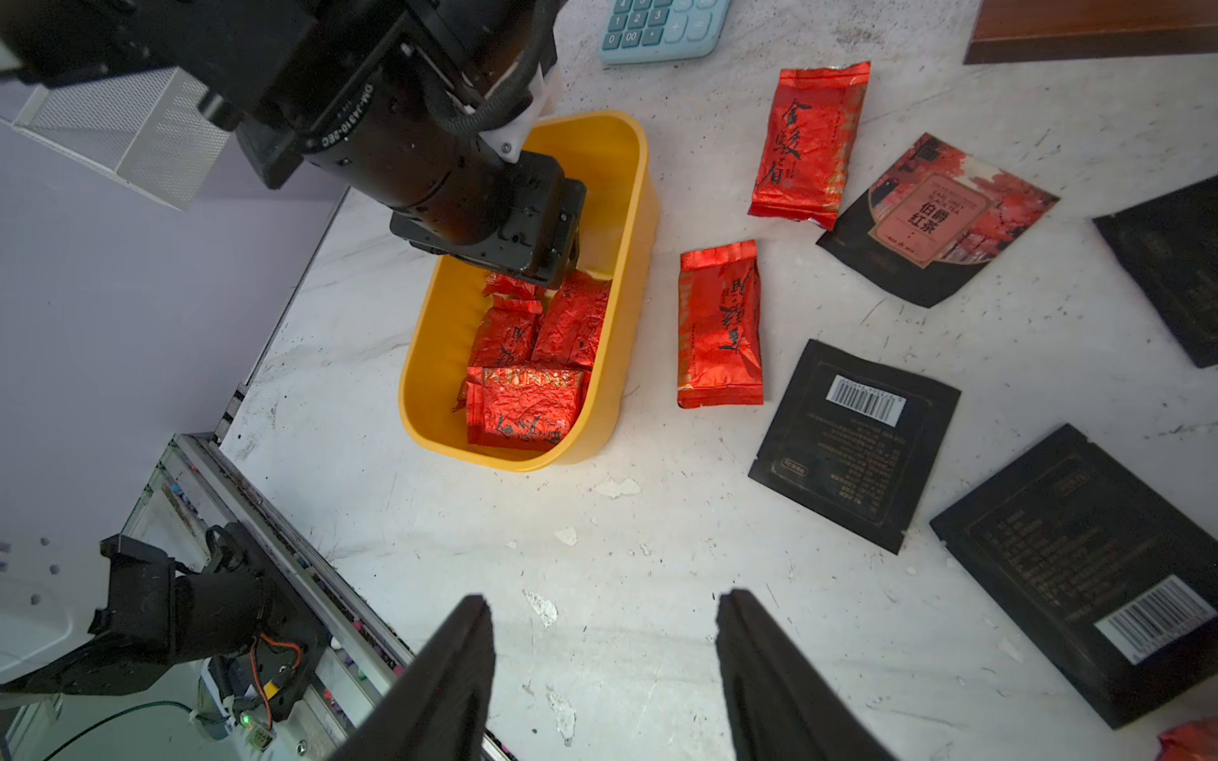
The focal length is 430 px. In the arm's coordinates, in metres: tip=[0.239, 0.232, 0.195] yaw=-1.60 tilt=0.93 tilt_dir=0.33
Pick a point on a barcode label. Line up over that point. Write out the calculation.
Barcode label: pixel (873, 403)
Spot straight below the gripper: (735, 580)
Offset right in the picture ≈ 0.085 m
Offset up in the picture ≈ 0.087 m
Picture right, in the arm's axes = (cos(yaw), sin(yaw)) = (cos(-1.60), sin(-1.60)) = (-0.029, -1.000)
Picture up, in the arm's axes = (-sin(yaw), cos(yaw)) = (1.000, -0.029)
Move = offset right * picture right + offset up * picture up = 0.085 * (-0.029, -1.000) + 0.087 * (1.000, -0.029) = (0.085, -0.088) m
Goal = tip + move = (0.239, 0.232) + (0.085, -0.088) = (0.324, 0.144) m
Length of the move = sqrt(0.085^2 + (-0.088)^2) = 0.122 m
Lined up before moving (within 0.02 m)? 0.122 >= 0.02, so no
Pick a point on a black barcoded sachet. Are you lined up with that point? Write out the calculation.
Black barcoded sachet: pixel (1097, 566)
Spot straight below the gripper: (735, 580)
Offset right in the picture ≈ 0.155 m
Offset up in the picture ≈ 0.010 m
Picture right, in the arm's axes = (cos(yaw), sin(yaw)) = (cos(-1.60), sin(-1.60)) = (-0.029, -1.000)
Picture up, in the arm's axes = (-sin(yaw), cos(yaw)) = (1.000, -0.029)
Move = offset right * picture right + offset up * picture up = 0.155 * (-0.029, -1.000) + 0.010 * (1.000, -0.029) = (0.006, -0.155) m
Goal = tip + move = (0.239, 0.232) + (0.006, -0.155) = (0.245, 0.077) m
Length of the move = sqrt(0.006^2 + (-0.155)^2) = 0.155 m
Lined up (within 0.02 m)? 0.155 >= 0.02, so no
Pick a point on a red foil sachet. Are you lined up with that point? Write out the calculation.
Red foil sachet: pixel (818, 96)
Spot straight below the gripper: (735, 580)
Offset right in the picture ≈ 0.087 m
Offset up in the picture ≈ 0.267 m
Picture right, in the arm's axes = (cos(yaw), sin(yaw)) = (cos(-1.60), sin(-1.60)) = (-0.029, -1.000)
Picture up, in the arm's axes = (-sin(yaw), cos(yaw)) = (1.000, -0.029)
Move = offset right * picture right + offset up * picture up = 0.087 * (-0.029, -1.000) + 0.267 * (1.000, -0.029) = (0.264, -0.095) m
Goal = tip + move = (0.239, 0.232) + (0.264, -0.095) = (0.503, 0.137) m
Length of the move = sqrt(0.264^2 + (-0.095)^2) = 0.281 m
Lined up (within 0.02 m)? 0.281 >= 0.02, so no
